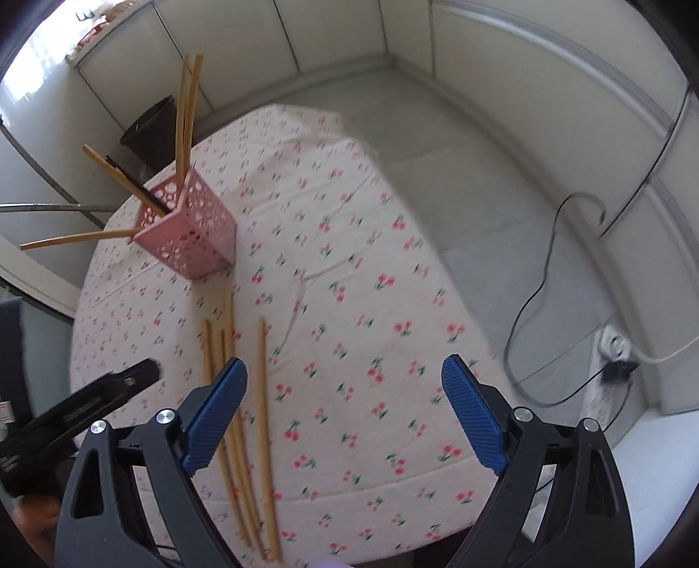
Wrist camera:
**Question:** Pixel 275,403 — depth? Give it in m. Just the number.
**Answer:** 0.214

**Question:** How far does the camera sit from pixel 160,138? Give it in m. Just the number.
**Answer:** 0.667

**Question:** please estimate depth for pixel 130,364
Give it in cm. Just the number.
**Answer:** 26.2

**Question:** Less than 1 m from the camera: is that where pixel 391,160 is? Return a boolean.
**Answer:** True

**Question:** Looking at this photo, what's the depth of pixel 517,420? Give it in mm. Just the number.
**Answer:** 63

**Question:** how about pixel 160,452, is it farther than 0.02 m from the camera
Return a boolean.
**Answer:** True

